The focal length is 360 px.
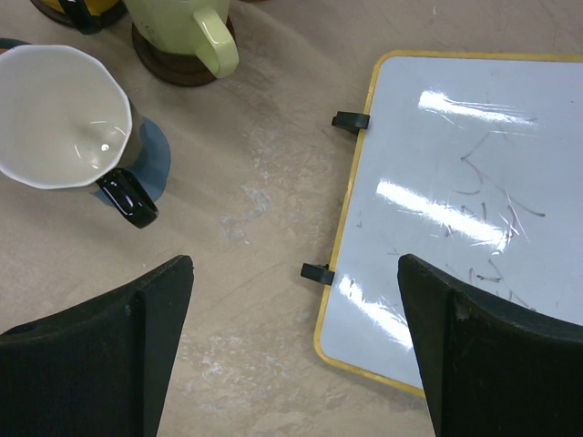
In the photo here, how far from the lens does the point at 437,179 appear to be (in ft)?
1.02

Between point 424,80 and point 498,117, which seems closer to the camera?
point 498,117

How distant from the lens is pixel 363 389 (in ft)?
1.22

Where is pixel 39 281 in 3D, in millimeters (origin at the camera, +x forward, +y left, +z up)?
(305, 223, -51)

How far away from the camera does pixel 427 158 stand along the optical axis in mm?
316

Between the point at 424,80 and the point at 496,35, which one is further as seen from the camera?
the point at 496,35

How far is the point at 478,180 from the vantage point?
300mm

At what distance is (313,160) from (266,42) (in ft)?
0.40

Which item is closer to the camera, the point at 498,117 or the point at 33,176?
the point at 33,176

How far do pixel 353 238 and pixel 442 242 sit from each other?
7.7cm

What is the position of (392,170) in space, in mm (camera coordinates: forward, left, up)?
(326, -86, 48)

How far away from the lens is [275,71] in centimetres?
34.7

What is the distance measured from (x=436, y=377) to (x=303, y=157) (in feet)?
0.89

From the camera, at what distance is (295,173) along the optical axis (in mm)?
353

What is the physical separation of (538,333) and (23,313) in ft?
1.22

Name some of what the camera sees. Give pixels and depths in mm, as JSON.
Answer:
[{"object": "grey-blue coaster", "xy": [160, 162], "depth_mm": 325}, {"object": "dark brown coaster", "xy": [173, 71], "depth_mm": 319}, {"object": "cream-green mug", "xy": [182, 25], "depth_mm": 243}, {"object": "whiteboard", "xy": [474, 200], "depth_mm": 300}]

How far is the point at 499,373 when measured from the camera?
7.5 cm

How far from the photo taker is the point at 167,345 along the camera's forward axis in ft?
0.39
